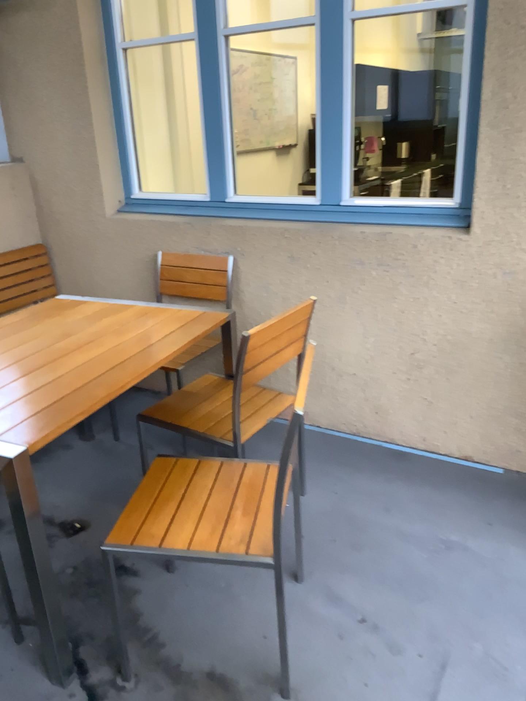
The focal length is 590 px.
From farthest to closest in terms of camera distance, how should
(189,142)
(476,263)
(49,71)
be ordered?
(189,142)
(49,71)
(476,263)

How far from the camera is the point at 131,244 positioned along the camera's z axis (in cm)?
317

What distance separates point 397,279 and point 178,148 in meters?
2.13

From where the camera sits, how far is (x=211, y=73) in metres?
2.90

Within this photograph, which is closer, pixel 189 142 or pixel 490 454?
pixel 490 454

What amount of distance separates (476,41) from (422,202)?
65 centimetres

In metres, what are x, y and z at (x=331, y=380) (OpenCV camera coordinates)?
(0.33, 0.18, 2.82)

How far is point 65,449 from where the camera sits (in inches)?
112

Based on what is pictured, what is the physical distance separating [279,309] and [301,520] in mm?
1023

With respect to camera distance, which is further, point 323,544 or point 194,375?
point 194,375

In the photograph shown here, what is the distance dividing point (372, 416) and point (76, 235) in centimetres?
194

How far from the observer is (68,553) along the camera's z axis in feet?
6.89

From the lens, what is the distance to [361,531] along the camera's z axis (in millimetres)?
2180

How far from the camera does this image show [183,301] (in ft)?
9.84

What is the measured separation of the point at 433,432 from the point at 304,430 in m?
0.63

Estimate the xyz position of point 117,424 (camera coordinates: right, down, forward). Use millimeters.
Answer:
(-754, 427, 3074)

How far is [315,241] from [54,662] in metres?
1.86

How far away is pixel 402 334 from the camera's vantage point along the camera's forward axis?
2.55 meters

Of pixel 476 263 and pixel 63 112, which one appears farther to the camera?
pixel 63 112

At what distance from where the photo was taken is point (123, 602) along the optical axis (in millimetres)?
1899

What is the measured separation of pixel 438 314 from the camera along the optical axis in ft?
8.01

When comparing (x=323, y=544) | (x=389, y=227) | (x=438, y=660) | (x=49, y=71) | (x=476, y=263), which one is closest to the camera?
(x=438, y=660)

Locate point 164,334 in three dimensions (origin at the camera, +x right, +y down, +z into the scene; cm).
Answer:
(-35, -3, 212)
